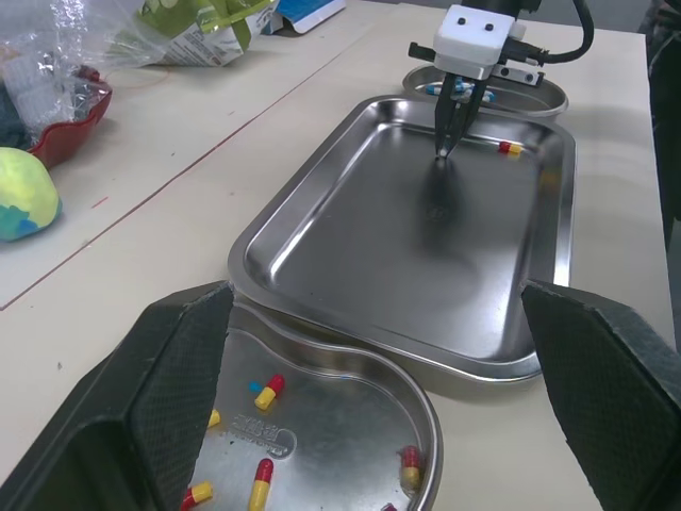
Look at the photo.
Q: Camera distance of the point at [337, 102]? No need to be exact.
A: 48 centimeters
Q: Determine whether the point at [334, 435] is located at a distance greater than 30 centimeters from the camera.
A: No
Q: How much distance separates the camera from the point at [397, 384]? No need to be exact.
A: 22 centimeters
Q: Camera distance of the point at [445, 118]? No need to be exact.
A: 37 centimeters
Q: how far apart the point at [445, 118] and the point at [397, 384]
No need to be exact.
A: 25 centimeters
Q: Measured from the camera, is the point at [319, 464] farther than the point at [331, 72]?
A: No
